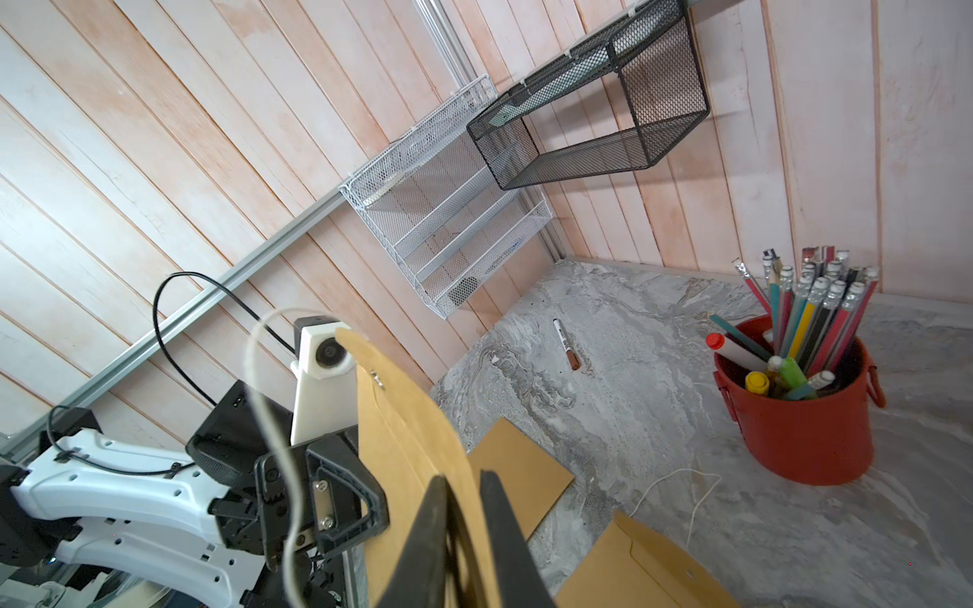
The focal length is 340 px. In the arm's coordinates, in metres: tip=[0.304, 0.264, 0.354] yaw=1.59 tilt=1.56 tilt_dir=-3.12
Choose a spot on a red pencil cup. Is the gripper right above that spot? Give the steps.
Red pencil cup: pixel (809, 440)
Spot straight below the gripper: (469, 493)
Gap right in the image ≈ 0.163 m
Gap up in the image ≈ 0.142 m
Image right, in the arm's axes = (cos(yaw), sin(yaw)) = (cos(1.59), sin(1.59)) = (-0.019, 1.000)
Image up, in the arm's axes = (-sin(yaw), cos(yaw)) = (-1.000, -0.019)
Move = gap right * image right + gap up * image up = 0.163 * (-0.019, 1.000) + 0.142 * (-1.000, -0.019) = (-0.145, 0.160) m
Goal = tip + move = (0.304, 0.264) + (-0.145, 0.160) = (0.159, 0.424) m
Distance to move = sqrt((-0.145)^2 + 0.160^2) = 0.216 m
Lined up (within 0.02 m)? 0.216 >= 0.02, so no
